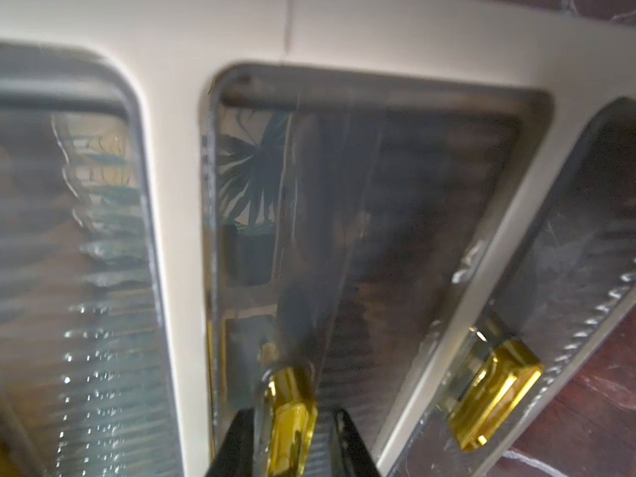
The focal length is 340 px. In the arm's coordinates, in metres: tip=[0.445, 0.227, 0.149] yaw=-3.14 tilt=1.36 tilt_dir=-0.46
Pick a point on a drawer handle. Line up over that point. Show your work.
Drawer handle: at (286, 437)
Where the gripper would land: (290, 425)
Error right in the picture ≈ 0.008 m
Error up in the picture ≈ 0.001 m
Picture right, in the arm's axes = (cos(yaw), sin(yaw)) = (cos(-3.14), sin(-3.14)) = (-1.000, -0.002)
Picture up, in the arm's axes = (-sin(yaw), cos(yaw)) = (0.002, -1.000)
Move = error right × picture right + error up × picture up = 0.008 × (-1.000, -0.002) + 0.001 × (0.002, -1.000) = (-0.008, -0.001) m
Goal = tip + move = (0.445, 0.227) + (-0.008, -0.001) = (0.437, 0.226) m
Distance to move = √((-0.008)² + (-0.001)²) = 0.008 m
Lined up to begin with (within 0.02 m)? 0.008 < 0.02, so yes
